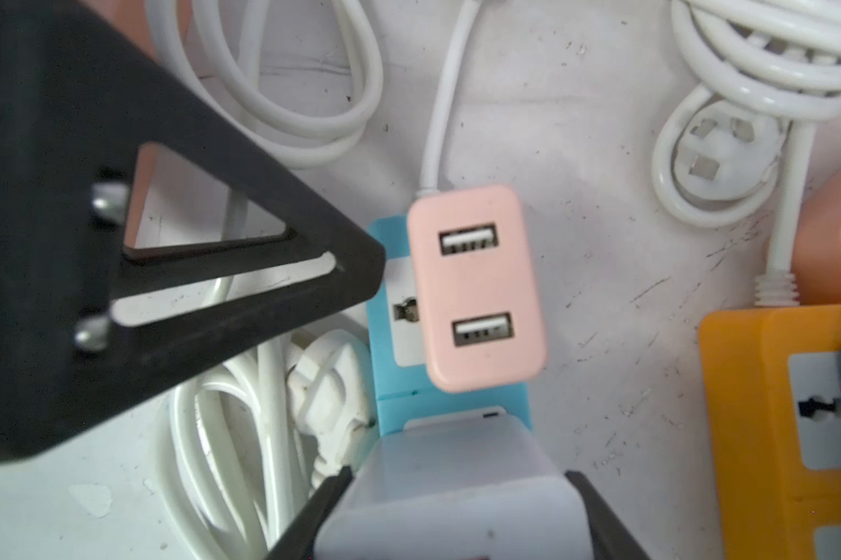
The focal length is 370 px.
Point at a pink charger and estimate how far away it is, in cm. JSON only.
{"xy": [470, 253], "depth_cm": 9.2}
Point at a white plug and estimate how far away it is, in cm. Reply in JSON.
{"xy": [727, 152], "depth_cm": 14.0}
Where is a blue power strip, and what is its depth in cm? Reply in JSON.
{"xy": [408, 395], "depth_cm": 12.4}
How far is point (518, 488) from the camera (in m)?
0.069
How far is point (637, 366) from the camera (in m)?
0.150
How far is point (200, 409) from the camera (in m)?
0.141
